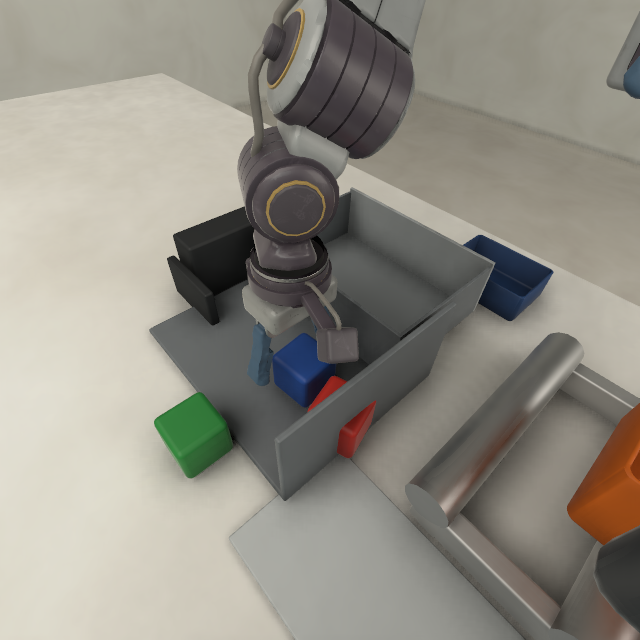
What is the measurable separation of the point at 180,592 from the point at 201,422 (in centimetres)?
13.2

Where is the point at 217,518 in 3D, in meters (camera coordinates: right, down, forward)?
(-0.092, 0.178, 0.347)

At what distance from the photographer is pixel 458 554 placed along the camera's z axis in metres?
0.320

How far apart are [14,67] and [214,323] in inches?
115.13

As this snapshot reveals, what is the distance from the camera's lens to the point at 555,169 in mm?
2708

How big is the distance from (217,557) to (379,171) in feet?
8.630

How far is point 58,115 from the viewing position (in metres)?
1.010

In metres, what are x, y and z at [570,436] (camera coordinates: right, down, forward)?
(0.267, 0.124, 0.412)

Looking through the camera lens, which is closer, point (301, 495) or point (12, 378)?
point (301, 495)

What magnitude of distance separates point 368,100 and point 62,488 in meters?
0.413

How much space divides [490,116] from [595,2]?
949 millimetres

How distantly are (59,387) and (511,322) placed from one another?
0.569 m

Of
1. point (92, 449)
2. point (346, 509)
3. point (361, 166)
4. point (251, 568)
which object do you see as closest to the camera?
point (251, 568)

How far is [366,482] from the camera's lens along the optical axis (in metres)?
0.369

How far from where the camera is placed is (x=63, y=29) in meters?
2.376

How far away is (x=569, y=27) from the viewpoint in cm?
272.4

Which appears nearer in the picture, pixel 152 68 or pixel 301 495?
pixel 301 495

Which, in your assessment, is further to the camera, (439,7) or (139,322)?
(439,7)

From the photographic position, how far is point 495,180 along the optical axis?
256.6 centimetres

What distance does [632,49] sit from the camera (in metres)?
0.392

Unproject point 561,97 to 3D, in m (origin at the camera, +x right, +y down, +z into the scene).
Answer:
(1.845, -1.699, 2.949)

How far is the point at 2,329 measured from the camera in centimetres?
49.5

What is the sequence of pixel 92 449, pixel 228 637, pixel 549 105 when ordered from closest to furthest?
pixel 228 637 → pixel 92 449 → pixel 549 105
